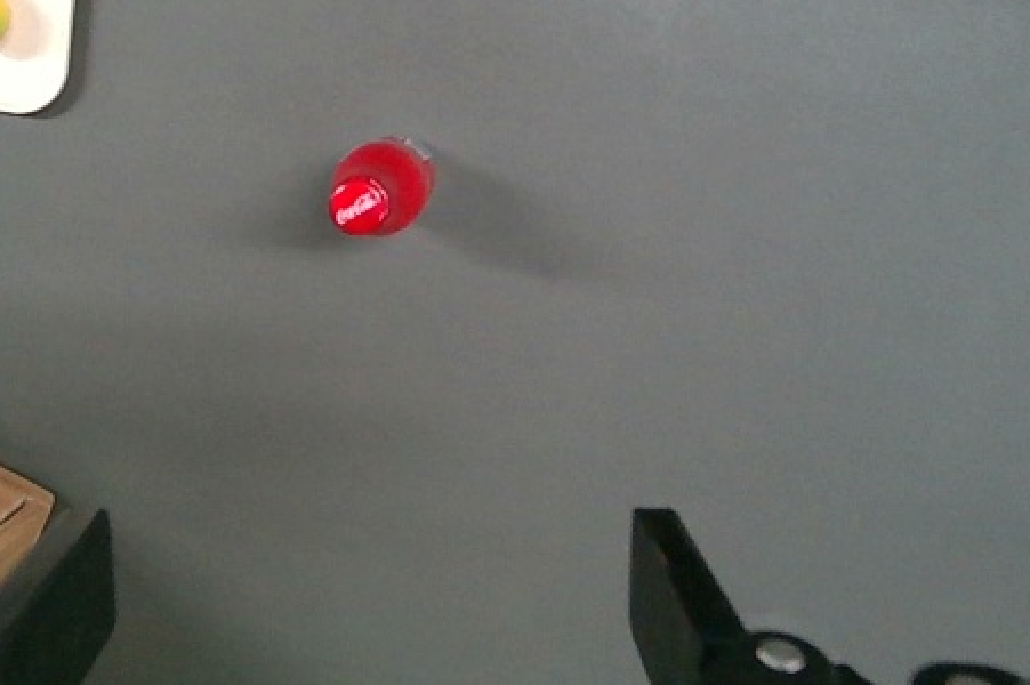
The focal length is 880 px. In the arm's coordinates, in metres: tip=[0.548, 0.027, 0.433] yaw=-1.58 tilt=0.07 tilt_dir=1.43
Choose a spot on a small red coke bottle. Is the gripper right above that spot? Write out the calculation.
Small red coke bottle: at (384, 181)
Spot straight below the gripper: (450, 223)
Gap right in the picture: about -0.025 m
Gap up in the picture: about 0.041 m
Picture right, in the arm's axes = (cos(yaw), sin(yaw)) = (cos(-1.58), sin(-1.58)) = (-0.009, -1.000)
Picture up, in the arm's axes = (-sin(yaw), cos(yaw)) = (1.000, -0.009)
Move = gap right * picture right + gap up * picture up = -0.025 * (-0.009, -1.000) + 0.041 * (1.000, -0.009) = (0.041, 0.025) m
New position = tip + move = (0.548, 0.027) + (0.041, 0.025) = (0.589, 0.052) m
Distance to move = sqrt(0.041^2 + 0.025^2) = 0.048 m
Lined up (within 0.02 m)? 0.048 >= 0.02, so no
